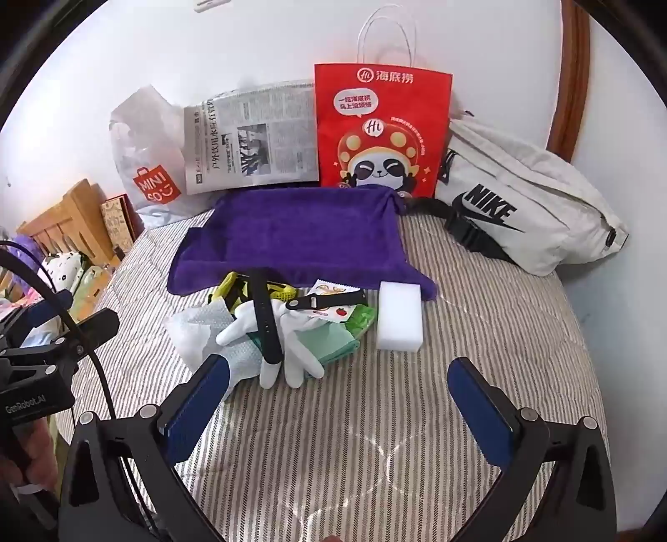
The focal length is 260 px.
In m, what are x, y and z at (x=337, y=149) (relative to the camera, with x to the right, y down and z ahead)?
(-0.004, -0.244, 0.420)

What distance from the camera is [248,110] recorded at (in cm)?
36.8

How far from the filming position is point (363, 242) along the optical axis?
1.331 ft

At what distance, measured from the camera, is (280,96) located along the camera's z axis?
35.0 centimetres

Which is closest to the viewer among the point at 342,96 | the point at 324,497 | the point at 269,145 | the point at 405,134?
the point at 324,497

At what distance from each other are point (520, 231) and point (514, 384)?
240mm

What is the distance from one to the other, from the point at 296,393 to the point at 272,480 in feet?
0.33

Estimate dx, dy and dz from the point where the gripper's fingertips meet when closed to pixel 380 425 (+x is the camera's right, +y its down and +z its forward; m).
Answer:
(0.041, 0.108, 0.102)

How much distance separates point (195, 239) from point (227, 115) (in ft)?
0.80

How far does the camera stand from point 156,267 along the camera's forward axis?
39.9cm

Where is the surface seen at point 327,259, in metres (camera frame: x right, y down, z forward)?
(-0.018, -0.036, 0.383)

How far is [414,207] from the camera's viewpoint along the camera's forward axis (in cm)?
46.2

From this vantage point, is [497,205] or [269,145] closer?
[497,205]

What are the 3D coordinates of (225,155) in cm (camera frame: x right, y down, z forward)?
(-22.4, -25.3, 42.4)

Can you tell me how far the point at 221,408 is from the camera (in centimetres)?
24.0

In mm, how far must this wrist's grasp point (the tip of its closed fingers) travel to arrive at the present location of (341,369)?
158

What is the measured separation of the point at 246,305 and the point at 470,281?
315 millimetres

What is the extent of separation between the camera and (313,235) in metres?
0.42

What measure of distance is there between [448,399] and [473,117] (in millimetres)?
485

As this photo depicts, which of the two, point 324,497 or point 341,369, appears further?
point 341,369

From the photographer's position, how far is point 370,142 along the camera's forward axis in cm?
40.0

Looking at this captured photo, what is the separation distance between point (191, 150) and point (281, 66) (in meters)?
0.24

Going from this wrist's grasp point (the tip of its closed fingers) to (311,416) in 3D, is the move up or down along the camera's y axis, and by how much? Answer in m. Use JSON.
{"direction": "down", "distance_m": 0.101}

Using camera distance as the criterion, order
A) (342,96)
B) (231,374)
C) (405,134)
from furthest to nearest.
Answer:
(405,134) → (342,96) → (231,374)

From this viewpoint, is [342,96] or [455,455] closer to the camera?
[455,455]

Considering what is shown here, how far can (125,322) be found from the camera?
31.5 cm

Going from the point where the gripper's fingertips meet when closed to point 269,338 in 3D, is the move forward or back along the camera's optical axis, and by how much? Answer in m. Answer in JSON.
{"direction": "forward", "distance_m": 0.132}
